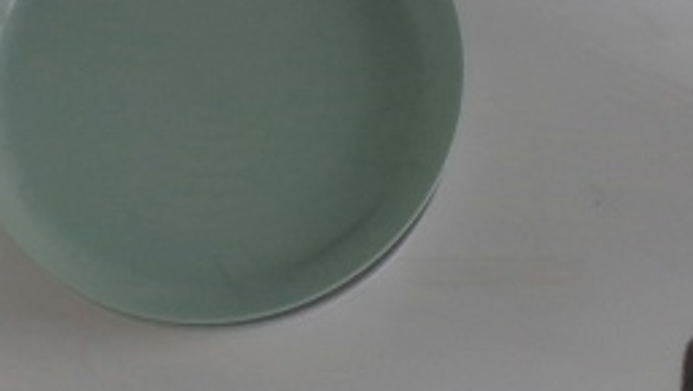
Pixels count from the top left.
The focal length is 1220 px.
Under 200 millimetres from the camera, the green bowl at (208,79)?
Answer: No.
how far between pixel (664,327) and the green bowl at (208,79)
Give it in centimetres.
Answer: ~20 centimetres.
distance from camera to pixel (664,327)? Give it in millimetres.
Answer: ~487 millimetres.
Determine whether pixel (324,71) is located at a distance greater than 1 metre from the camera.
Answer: No.
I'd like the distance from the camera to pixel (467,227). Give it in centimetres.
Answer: ~50 centimetres.
